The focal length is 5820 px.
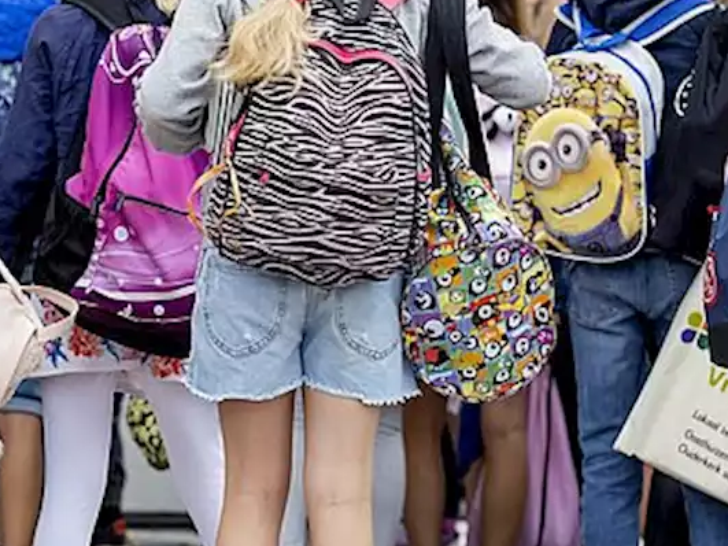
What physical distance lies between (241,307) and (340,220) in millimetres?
348

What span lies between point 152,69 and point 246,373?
0.64 meters

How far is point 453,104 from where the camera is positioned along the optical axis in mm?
11099

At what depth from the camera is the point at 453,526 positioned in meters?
18.1

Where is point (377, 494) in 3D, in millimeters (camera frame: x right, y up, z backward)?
(37, -594, -15619)

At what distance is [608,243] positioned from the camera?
13376mm

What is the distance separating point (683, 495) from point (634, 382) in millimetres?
1147

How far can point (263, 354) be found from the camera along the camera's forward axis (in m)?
10.7

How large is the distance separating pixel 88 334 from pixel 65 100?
568 mm

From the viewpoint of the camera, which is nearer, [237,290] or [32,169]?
[237,290]

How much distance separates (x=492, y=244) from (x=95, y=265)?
2.03m

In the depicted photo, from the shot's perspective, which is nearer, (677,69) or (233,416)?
(233,416)

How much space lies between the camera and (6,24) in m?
15.2

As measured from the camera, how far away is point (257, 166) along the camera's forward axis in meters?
10.5

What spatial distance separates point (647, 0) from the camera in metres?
13.5

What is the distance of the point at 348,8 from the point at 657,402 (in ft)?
9.00

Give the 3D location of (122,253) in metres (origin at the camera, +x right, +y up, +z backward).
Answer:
(-0.53, 0.04, -12.74)

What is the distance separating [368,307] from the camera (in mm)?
10802

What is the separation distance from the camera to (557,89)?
13.6 metres

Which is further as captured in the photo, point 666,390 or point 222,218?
point 666,390

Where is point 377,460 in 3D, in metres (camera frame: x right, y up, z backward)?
(0.04, -0.50, -15.59)
